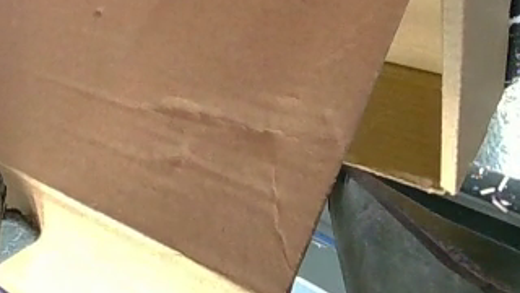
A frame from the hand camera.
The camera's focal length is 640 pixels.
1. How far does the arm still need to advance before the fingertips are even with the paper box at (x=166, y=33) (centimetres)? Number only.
4
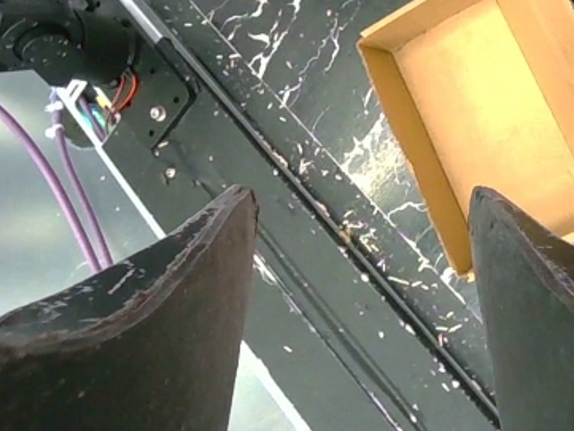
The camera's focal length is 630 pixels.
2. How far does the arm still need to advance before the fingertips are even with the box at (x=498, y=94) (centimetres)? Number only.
22
